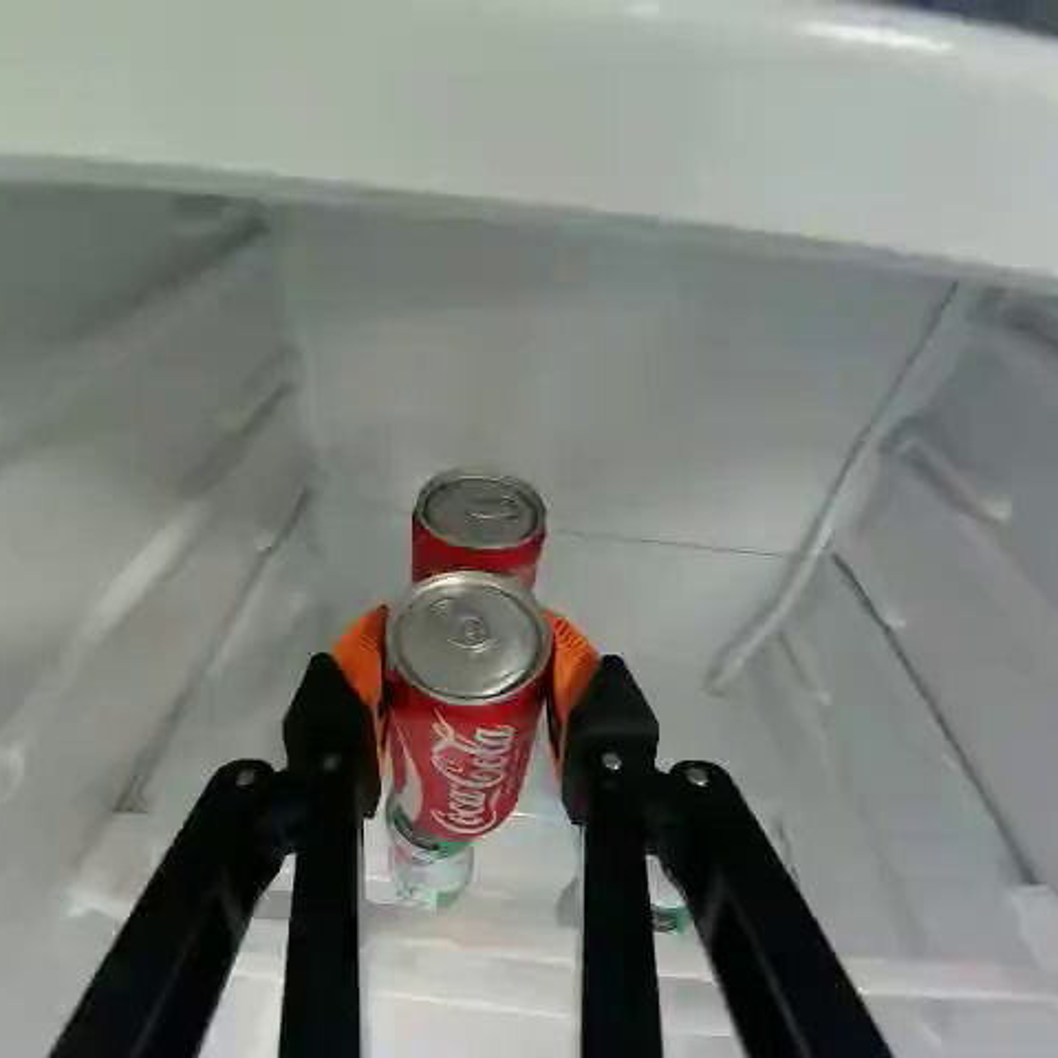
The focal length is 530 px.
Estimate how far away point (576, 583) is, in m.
0.433
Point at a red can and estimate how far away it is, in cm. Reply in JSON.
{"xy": [479, 519], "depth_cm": 21.7}
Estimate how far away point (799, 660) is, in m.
0.397
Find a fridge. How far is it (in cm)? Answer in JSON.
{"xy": [131, 298], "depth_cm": 18.4}
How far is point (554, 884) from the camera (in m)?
0.347
